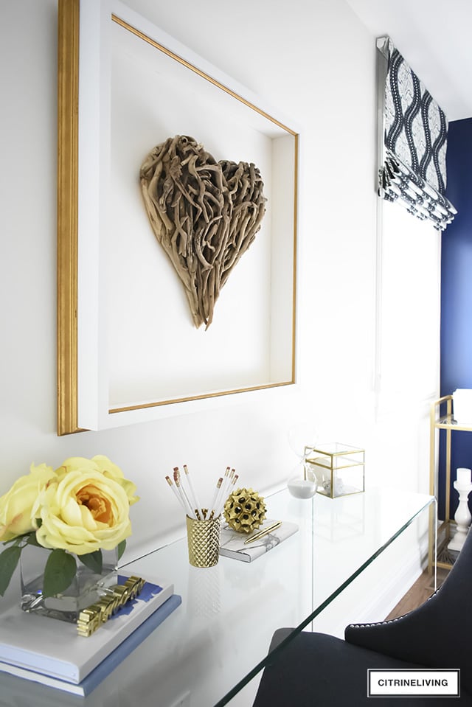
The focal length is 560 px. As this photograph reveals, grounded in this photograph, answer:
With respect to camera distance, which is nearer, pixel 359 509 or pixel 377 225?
pixel 359 509

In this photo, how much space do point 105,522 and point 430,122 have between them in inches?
113

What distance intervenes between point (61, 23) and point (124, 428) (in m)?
0.74

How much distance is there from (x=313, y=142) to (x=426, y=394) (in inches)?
71.5

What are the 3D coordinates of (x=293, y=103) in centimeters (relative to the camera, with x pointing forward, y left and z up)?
(172, -18, 77)

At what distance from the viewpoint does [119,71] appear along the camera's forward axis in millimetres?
1062

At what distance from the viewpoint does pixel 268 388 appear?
1458 mm

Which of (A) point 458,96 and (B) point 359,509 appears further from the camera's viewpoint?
(A) point 458,96

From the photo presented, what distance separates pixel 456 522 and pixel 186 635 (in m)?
2.91

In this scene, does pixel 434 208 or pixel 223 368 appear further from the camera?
pixel 434 208

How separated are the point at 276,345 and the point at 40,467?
845mm

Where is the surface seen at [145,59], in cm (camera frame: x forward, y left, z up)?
(110, 18, 58)

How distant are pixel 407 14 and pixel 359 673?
2.28 meters

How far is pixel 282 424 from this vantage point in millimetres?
1725

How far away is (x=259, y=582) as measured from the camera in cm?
109

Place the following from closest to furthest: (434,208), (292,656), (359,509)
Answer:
(292,656) → (359,509) → (434,208)

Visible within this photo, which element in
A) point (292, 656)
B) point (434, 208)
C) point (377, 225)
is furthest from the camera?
point (434, 208)

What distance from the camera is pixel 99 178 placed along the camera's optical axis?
0.94 meters

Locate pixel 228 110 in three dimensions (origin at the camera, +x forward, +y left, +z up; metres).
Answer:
(1.34, 0.02, 0.58)

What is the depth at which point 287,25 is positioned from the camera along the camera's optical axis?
1.67 metres

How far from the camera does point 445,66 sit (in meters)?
2.67

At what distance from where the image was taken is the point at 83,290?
0.96 meters

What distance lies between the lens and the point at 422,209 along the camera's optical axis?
9.35 ft
